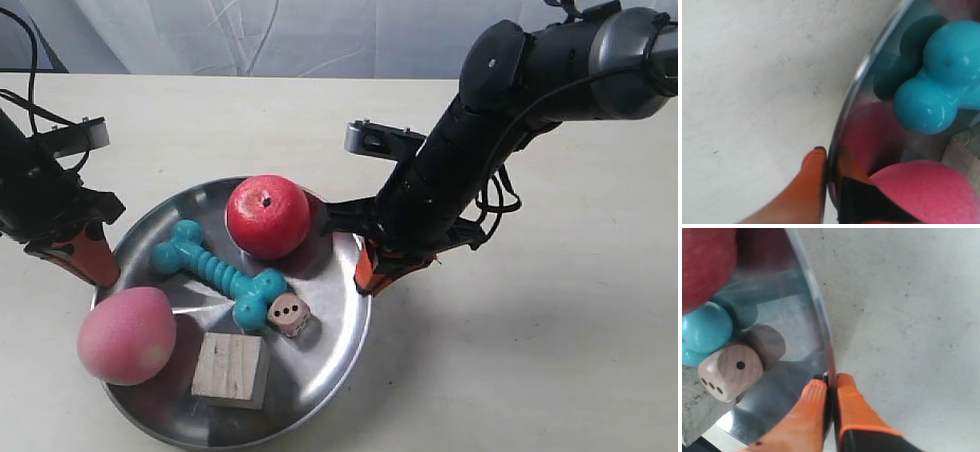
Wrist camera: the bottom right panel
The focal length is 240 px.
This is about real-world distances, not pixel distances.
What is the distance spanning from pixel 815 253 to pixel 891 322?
8.0cm

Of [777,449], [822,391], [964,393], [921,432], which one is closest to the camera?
[777,449]

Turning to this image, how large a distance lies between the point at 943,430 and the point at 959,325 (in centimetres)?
8.0

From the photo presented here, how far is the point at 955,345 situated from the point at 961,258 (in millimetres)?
55

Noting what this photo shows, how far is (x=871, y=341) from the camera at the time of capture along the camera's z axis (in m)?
0.188

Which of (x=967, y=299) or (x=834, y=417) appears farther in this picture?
(x=967, y=299)

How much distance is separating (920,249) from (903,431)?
138 millimetres

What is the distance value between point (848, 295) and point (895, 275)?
0.038 meters

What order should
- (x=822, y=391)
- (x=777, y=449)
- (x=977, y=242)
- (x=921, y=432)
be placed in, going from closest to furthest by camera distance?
(x=777, y=449) → (x=822, y=391) → (x=977, y=242) → (x=921, y=432)

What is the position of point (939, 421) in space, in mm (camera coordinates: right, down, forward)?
(80, 59, 180)

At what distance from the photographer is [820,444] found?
6.7cm

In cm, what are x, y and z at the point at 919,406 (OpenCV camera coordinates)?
(6.7, 5.0, 18.4)

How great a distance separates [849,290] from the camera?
183mm

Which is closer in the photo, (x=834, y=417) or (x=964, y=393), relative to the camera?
(x=834, y=417)

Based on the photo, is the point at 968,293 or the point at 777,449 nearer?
the point at 777,449

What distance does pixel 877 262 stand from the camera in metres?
0.168

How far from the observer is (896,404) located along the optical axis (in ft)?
0.633

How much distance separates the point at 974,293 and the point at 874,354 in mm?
79

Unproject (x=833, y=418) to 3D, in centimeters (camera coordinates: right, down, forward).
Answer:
(0.1, 3.6, 11.1)

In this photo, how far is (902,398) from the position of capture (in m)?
0.188

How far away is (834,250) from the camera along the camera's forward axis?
0.180 metres

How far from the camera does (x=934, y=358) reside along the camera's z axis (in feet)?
0.555

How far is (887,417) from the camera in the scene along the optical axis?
199 millimetres
